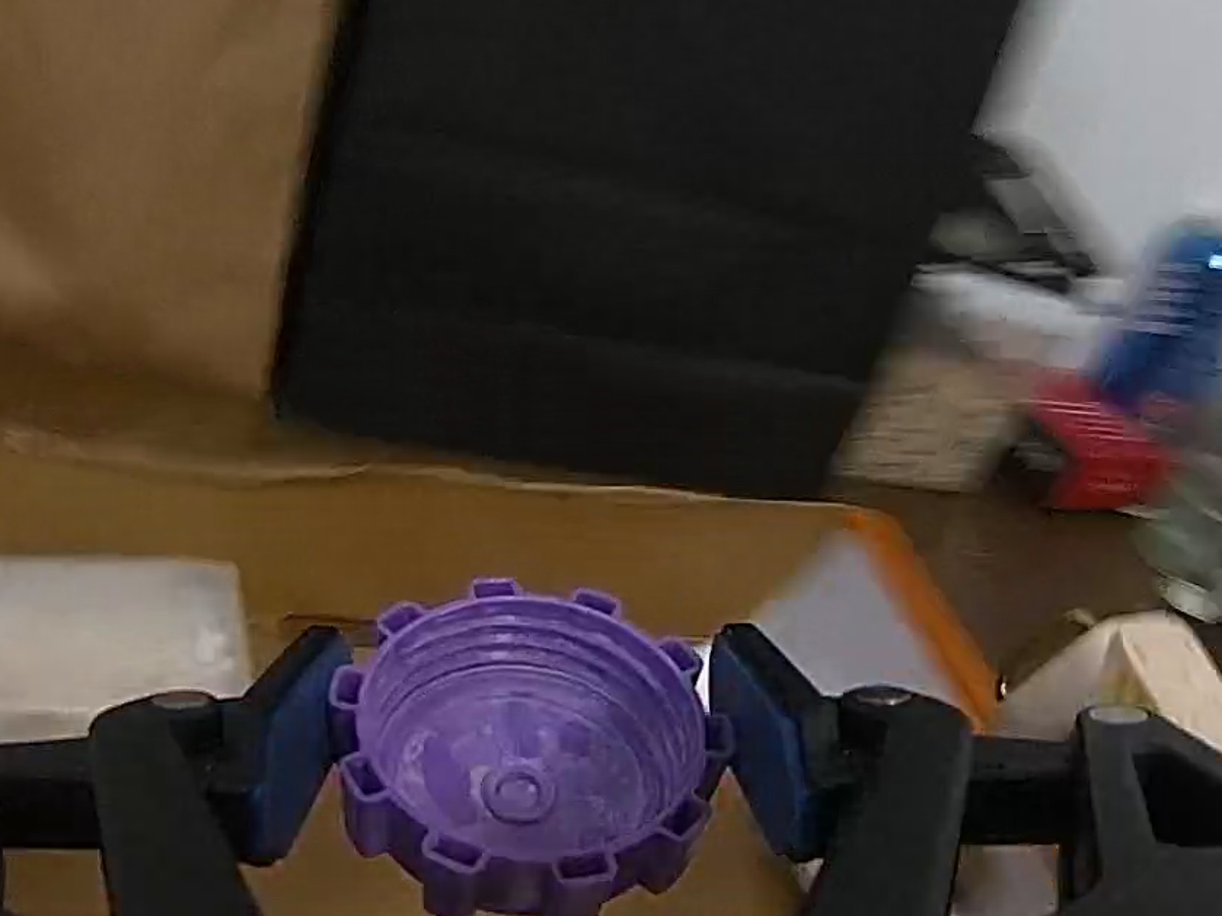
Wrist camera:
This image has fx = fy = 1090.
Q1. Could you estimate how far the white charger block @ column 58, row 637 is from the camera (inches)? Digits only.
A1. 10.5

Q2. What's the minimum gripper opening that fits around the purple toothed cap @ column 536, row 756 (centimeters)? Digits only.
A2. 4.7

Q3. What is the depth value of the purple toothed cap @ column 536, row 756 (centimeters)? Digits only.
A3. 13.6

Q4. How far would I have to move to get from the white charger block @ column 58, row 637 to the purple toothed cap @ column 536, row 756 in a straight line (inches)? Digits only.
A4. 7.3

